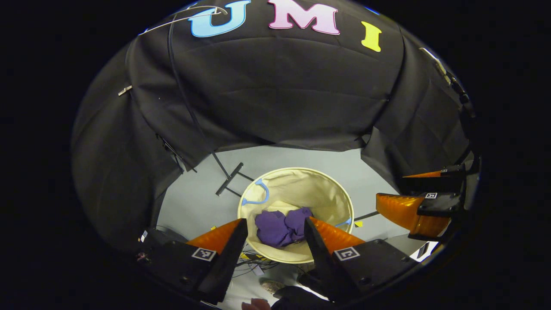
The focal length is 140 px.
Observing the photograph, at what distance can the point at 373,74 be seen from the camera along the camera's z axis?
0.506 m

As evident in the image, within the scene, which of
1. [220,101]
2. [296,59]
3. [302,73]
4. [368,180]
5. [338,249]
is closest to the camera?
[338,249]

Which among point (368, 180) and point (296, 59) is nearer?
point (296, 59)

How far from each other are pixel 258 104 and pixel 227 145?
0.476 m

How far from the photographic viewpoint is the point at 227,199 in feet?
3.131

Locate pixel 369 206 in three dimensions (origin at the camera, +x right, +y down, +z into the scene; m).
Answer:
(0.731, 0.431, 0.816)

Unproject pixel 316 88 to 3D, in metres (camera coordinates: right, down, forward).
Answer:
(0.223, -0.427, 0.641)

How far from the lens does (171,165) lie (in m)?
0.993

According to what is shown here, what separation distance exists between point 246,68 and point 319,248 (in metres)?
0.740

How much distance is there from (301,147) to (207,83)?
843 mm

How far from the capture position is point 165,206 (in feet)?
3.110

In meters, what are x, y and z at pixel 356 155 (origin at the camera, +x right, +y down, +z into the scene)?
(0.691, -0.017, 1.026)

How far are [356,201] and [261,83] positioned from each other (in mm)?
1081

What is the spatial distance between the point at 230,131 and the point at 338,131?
78.6cm

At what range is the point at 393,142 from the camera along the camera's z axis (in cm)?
74.3

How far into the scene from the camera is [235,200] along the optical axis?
94.0cm

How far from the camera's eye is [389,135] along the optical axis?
2.495 ft

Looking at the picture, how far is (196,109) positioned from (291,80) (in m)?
0.590

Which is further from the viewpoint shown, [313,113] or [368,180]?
[368,180]

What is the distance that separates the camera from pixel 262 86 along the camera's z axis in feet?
2.060

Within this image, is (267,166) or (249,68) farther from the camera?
(267,166)

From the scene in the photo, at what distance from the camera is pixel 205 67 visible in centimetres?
48.2

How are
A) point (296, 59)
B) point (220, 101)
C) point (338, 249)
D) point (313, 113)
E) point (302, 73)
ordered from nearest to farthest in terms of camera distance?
point (338, 249) → point (296, 59) → point (302, 73) → point (220, 101) → point (313, 113)
